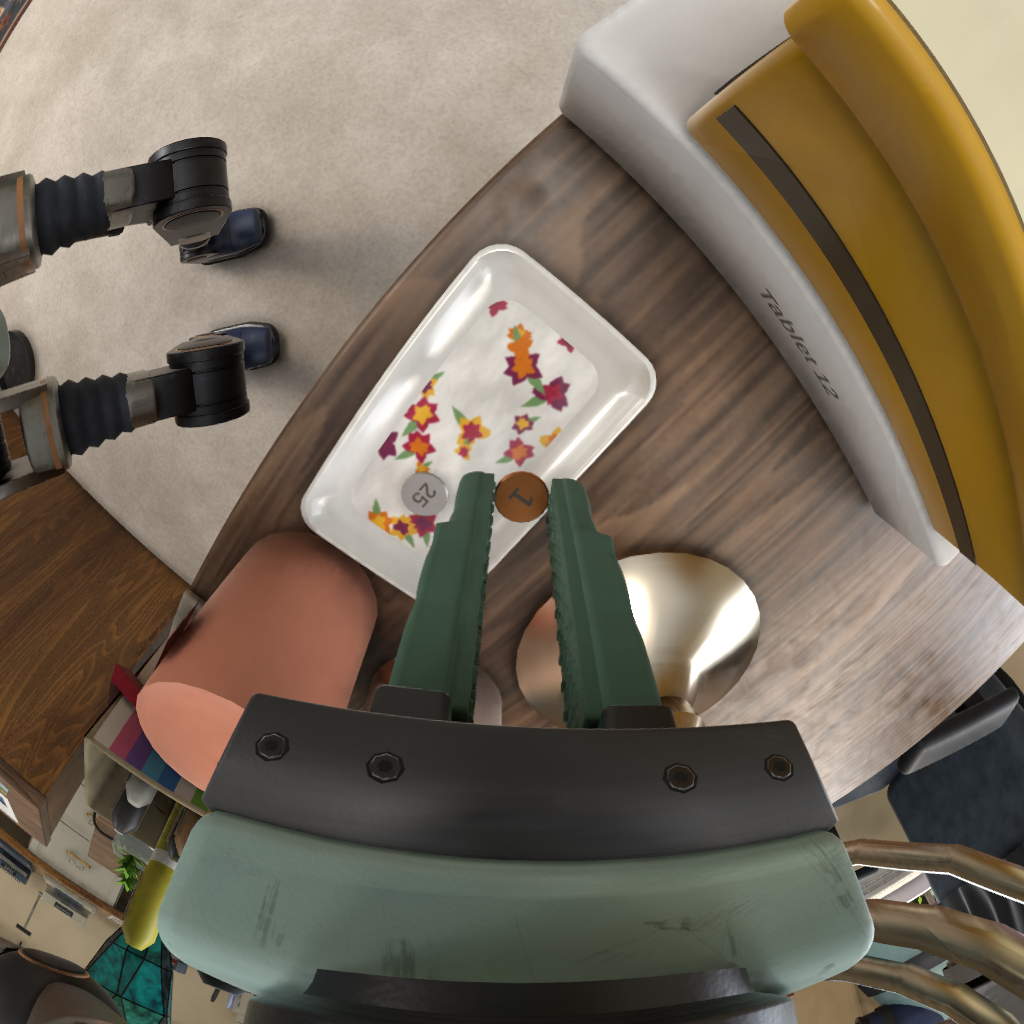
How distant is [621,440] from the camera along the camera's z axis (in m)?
0.24

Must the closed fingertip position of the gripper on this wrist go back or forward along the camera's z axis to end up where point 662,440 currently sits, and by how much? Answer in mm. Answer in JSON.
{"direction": "forward", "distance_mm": 67}

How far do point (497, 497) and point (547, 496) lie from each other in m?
0.02

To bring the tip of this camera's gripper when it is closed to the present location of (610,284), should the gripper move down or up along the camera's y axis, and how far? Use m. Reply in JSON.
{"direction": "up", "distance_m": 0.098}

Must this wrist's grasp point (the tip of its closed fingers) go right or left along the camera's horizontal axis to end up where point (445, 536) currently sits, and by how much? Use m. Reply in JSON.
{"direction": "left", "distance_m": 0.020}

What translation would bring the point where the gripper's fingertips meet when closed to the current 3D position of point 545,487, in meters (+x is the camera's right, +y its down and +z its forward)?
(0.008, -0.003, -0.004)

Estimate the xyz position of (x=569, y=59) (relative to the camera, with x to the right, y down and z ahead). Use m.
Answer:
(0.114, -0.896, 0.672)

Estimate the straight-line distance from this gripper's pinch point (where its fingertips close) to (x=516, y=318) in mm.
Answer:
90

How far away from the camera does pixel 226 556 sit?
0.27 meters

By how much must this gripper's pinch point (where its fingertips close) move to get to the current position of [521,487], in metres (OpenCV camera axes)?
(0.000, -0.003, -0.004)

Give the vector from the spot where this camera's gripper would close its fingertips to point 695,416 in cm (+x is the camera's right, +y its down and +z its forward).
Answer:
(8.8, -4.3, 6.2)

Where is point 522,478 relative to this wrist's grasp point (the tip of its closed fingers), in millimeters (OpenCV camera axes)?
(0, -6, -5)

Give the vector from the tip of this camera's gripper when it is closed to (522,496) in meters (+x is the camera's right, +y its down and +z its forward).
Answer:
(0.000, 0.000, -0.003)

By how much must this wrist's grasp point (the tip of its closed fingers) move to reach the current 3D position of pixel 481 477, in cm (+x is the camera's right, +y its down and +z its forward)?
(-1.3, -0.6, -1.0)

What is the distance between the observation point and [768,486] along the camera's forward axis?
0.808 ft

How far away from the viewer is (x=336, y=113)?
71.5cm

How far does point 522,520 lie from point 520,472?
0.058 feet

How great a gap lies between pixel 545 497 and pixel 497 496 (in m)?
0.02

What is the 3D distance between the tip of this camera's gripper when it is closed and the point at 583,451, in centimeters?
6.9

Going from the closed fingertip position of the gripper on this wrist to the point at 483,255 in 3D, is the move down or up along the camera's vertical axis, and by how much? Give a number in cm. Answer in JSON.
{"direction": "up", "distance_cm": 10.1}
